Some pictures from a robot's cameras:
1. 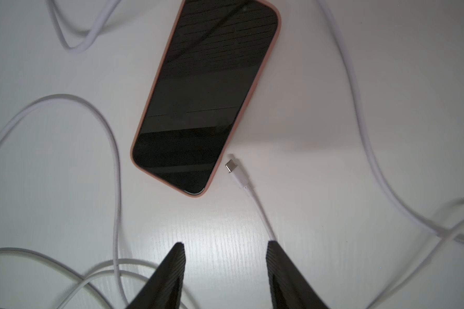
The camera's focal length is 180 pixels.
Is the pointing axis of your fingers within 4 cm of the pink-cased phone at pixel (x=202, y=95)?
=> no
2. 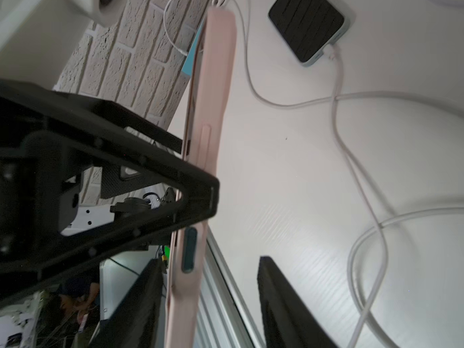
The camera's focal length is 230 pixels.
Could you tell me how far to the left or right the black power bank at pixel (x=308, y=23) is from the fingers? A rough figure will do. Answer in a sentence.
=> Laterally, the black power bank at pixel (x=308, y=23) lies away from the gripper tips by 14 cm right.
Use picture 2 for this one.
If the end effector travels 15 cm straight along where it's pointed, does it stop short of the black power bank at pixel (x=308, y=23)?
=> yes
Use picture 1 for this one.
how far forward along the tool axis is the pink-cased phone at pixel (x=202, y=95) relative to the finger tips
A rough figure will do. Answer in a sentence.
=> The fingertips would draw level with the pink-cased phone at pixel (x=202, y=95) after a forward move of 8 cm.
